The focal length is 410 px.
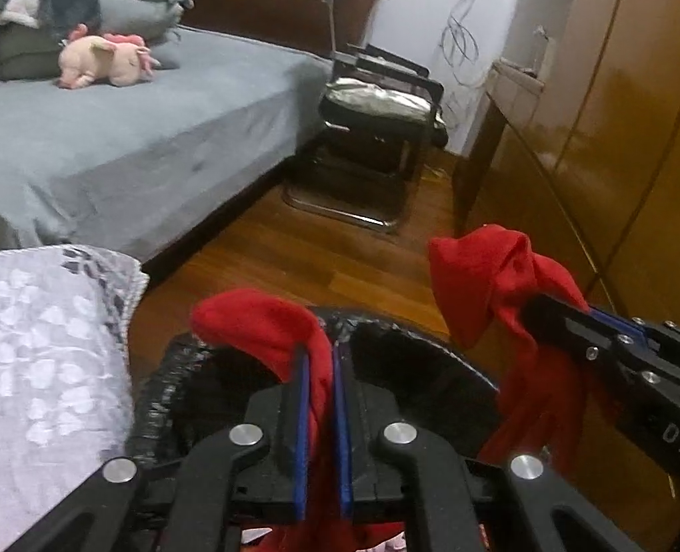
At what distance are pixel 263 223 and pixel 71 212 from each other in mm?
868

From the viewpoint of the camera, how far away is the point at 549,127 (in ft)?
2.883

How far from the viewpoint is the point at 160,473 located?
2.84 inches

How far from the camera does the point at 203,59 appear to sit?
54.90 inches

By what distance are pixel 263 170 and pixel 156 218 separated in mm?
594

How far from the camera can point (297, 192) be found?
5.427 feet

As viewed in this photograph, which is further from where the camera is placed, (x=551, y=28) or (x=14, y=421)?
(x=551, y=28)

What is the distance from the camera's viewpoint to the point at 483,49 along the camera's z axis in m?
1.925

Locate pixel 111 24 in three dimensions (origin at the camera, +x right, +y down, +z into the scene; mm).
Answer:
(-735, -804, 980)

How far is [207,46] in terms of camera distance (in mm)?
1625

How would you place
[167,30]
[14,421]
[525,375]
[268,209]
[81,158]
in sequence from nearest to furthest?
[525,375]
[14,421]
[81,158]
[167,30]
[268,209]

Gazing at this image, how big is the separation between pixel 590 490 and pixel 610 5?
88.3 cm

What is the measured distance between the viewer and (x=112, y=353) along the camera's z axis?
0.313 metres

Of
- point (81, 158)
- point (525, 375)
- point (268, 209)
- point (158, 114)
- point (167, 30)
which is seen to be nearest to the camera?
point (525, 375)

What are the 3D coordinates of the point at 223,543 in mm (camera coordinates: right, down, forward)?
(-18, 44, 54)

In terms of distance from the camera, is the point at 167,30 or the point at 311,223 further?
the point at 311,223

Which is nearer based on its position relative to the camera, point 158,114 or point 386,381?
point 386,381

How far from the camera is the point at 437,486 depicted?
0.217 ft

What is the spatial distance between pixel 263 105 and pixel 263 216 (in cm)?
41.5

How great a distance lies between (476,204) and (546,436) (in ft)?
4.696

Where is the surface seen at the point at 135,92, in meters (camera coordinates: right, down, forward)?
(-0.558, -0.498, 0.932)

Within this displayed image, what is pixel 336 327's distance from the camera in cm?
36.7

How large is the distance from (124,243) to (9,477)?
67.7 centimetres
